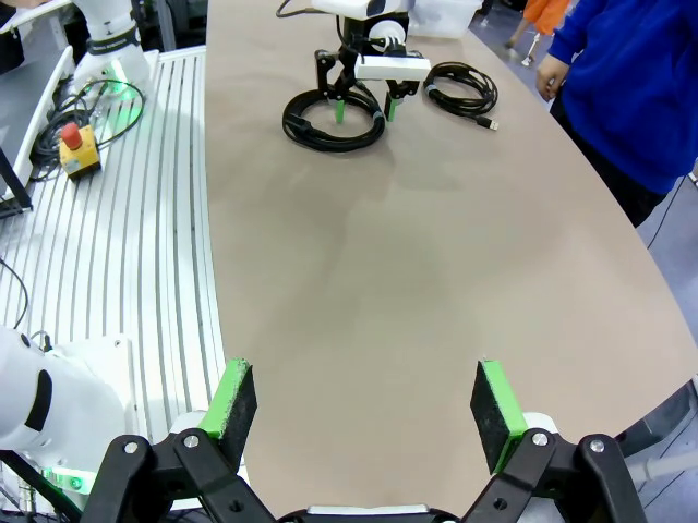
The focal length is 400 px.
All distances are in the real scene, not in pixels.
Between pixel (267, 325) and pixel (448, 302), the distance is nineteen centimetres.
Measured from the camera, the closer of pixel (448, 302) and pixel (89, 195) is pixel (448, 302).
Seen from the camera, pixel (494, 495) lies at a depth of seven centimetres.
